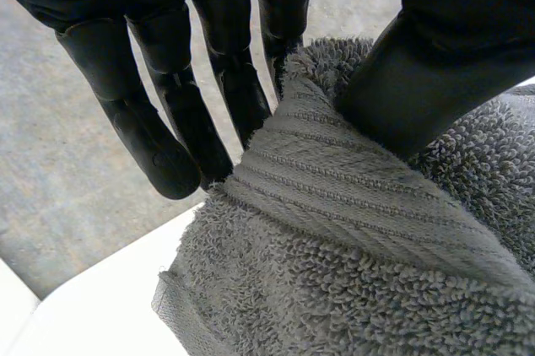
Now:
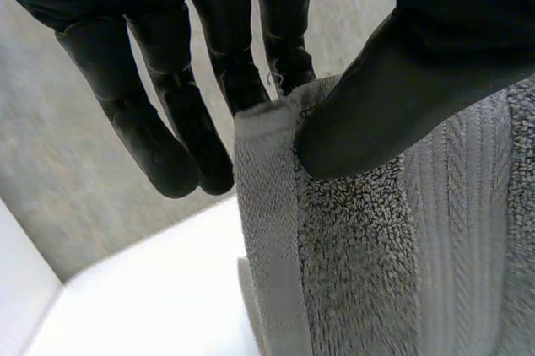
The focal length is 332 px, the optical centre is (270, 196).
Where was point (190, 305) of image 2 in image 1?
[145, 325]
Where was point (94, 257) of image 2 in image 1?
[71, 271]
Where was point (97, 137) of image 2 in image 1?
[60, 150]
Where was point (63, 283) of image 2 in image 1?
[41, 300]
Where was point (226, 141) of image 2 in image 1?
hidden
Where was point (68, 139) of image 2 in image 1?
[30, 154]
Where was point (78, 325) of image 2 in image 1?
[43, 348]
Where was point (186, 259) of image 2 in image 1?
[152, 272]
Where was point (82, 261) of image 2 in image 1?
[59, 276]
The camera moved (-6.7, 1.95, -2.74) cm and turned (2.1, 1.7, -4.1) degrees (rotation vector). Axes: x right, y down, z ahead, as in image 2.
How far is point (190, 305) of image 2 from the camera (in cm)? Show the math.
Match in image 1: (145, 325)
Lens distortion: small
Corrected for the turn = (145, 325) rotated by (-2.1, -1.7, 4.1) degrees = (122, 331)
Disparity in x = 122 - 190 = -68 px
Pixels from centre = 122 - 270 = -148 px
Depth = (focal length * move right - pixels from centre * move ahead) / disparity = (332 * (-6.7) - (-148) * (-2.74)) / (-68) = (-2224.4 - 405.52) / (-68) = -2629.92 / (-68) = 38.7 cm
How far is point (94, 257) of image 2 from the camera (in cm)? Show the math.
Match in image 1: (71, 271)
Lens distortion: small
Corrected for the turn = (71, 271) rotated by (-2.1, -1.7, 4.1) degrees = (50, 270)
Disparity in x = 50 - 94 = -44 px
Pixels from centre = 50 - 270 = -220 px
Depth = (focal length * move right - pixels from centre * move ahead) / disparity = (332 * (-6.7) - (-220) * (-2.74)) / (-44) = (-2224.4 - 602.8) / (-44) = -2827.2 / (-44) = 64.3 cm
